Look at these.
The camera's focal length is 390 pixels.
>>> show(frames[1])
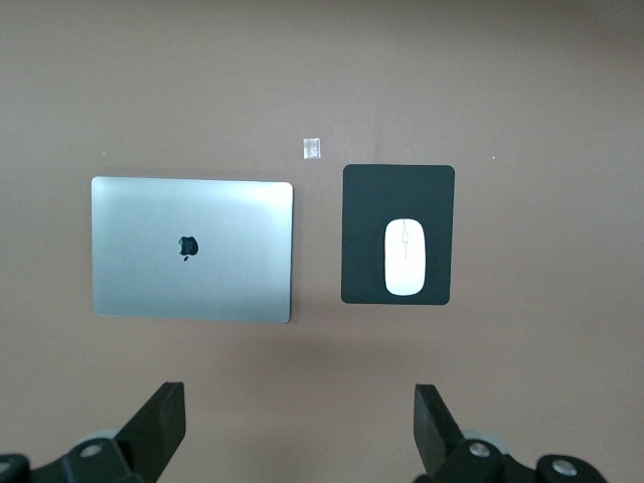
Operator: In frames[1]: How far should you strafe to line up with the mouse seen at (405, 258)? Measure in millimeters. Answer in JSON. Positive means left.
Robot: {"left_mm": -128}
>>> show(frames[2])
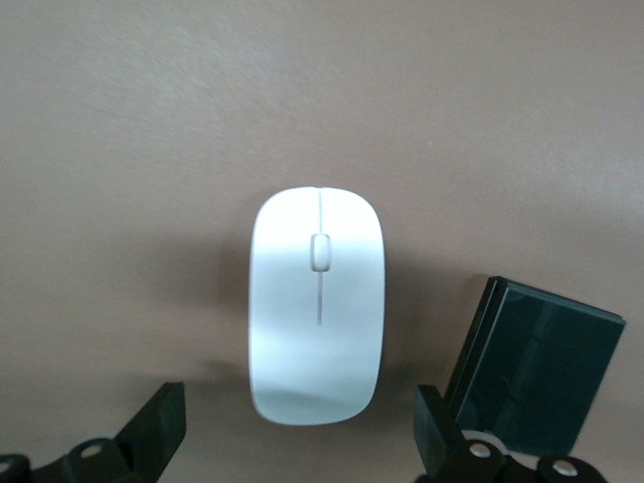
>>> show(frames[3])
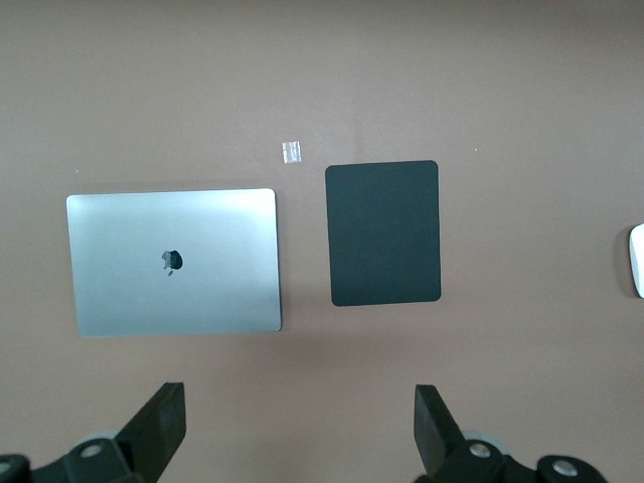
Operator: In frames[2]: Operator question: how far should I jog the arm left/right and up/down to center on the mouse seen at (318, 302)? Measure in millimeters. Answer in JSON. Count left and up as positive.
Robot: {"left_mm": -8, "up_mm": 40}
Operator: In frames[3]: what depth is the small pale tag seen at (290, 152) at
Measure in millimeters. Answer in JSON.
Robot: {"estimate_mm": 554}
